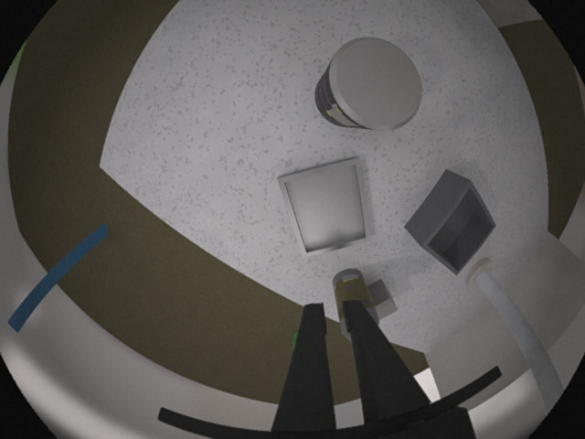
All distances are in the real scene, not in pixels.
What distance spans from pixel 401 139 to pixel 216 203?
0.268 metres

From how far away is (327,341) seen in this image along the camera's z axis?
169.6 centimetres

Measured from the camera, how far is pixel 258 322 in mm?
1539

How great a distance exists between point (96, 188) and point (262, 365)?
2.558 metres

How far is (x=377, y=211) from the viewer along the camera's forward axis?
27.0 cm

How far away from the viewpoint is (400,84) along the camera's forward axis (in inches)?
4.10

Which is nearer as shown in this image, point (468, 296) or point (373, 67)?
point (373, 67)

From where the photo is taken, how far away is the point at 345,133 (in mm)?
223

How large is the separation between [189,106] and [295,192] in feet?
0.599

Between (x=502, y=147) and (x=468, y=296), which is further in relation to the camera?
(x=468, y=296)

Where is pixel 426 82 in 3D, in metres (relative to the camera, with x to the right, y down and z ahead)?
(0.181, -0.184, 0.182)

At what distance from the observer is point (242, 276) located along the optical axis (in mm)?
1290

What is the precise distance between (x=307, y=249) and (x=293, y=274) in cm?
5.9

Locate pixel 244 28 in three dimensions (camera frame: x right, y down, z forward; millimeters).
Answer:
(-59, -232, 160)

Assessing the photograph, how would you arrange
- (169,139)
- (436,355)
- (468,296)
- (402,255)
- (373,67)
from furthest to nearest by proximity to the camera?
(436,355)
(468,296)
(402,255)
(169,139)
(373,67)

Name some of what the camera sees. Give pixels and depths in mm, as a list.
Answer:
- bottle [352,289]: 275 mm
- can [369,86]: 107 mm
- cube [382,299]: 294 mm
- bin [457,228]: 278 mm
- tray [327,206]: 264 mm

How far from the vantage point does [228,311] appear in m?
1.482

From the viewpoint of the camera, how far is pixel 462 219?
271 millimetres
